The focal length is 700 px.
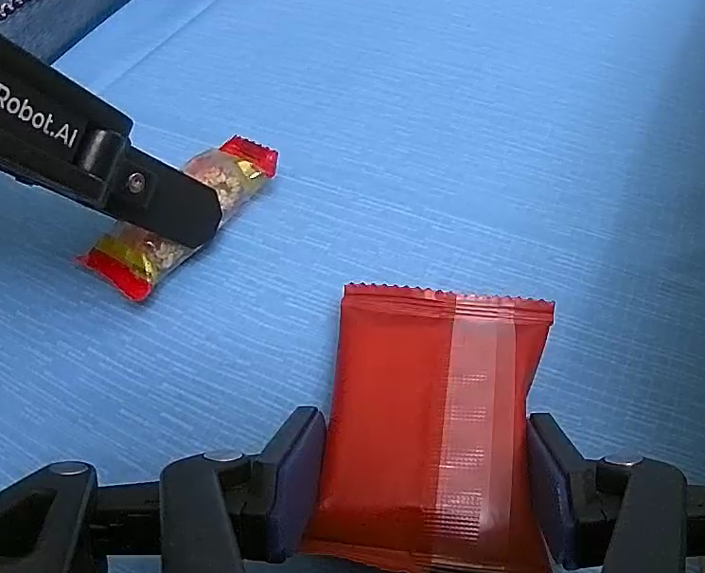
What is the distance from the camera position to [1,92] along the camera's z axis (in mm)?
109

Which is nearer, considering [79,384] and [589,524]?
[589,524]

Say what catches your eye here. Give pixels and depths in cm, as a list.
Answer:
- red packet (432, 431): 14.4 cm

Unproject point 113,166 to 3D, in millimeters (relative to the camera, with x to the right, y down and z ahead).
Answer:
(-51, -25, 144)

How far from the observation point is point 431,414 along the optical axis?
147 mm

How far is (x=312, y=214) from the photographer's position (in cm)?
24.0

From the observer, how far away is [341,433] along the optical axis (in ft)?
0.49

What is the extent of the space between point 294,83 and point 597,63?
0.447 ft

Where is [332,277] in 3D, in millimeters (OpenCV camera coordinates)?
(-6, -3, 221)

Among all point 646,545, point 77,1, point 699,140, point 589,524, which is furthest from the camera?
point 77,1

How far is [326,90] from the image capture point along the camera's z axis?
28.8 cm

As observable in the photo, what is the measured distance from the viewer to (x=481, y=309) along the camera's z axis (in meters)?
0.16

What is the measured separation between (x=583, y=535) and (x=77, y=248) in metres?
0.20

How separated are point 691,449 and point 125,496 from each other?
150 millimetres

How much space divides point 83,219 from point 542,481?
0.639 ft

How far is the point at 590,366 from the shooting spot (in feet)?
0.64

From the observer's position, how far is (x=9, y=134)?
0.376 ft

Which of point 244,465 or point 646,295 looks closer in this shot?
point 244,465
